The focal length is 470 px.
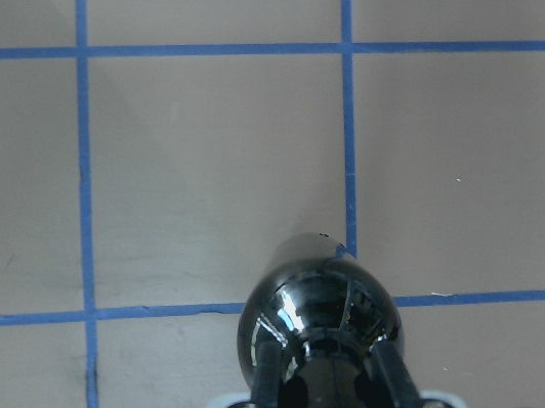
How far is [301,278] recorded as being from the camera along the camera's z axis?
0.194 meters

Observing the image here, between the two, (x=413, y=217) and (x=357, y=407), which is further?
(x=413, y=217)

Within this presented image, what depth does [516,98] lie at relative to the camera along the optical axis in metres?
0.439

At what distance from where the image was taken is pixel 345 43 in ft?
1.430

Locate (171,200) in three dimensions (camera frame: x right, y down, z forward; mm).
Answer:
(-93, -3, 440)

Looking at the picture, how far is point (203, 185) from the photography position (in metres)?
0.440

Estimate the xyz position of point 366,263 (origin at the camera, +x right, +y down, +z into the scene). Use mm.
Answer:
(88, 56, 443)

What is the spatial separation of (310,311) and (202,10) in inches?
13.50

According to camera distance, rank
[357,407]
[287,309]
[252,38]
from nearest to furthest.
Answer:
[357,407] → [287,309] → [252,38]

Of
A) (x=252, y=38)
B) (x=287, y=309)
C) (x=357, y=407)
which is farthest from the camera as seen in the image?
(x=252, y=38)

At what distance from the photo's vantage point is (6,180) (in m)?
0.438

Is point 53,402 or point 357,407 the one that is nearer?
point 357,407

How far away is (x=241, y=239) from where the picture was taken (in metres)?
0.442

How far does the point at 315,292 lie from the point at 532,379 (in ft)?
1.232

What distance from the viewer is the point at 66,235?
44.0cm

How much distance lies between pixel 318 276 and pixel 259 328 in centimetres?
3.1

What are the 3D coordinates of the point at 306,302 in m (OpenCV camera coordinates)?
(0.013, 0.038, 0.185)

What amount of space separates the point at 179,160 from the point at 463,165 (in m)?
0.266

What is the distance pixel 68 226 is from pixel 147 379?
0.159 m

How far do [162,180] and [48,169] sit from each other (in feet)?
0.336

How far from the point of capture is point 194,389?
44.6 cm

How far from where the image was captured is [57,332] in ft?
1.454

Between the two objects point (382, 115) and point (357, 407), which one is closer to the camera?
point (357, 407)
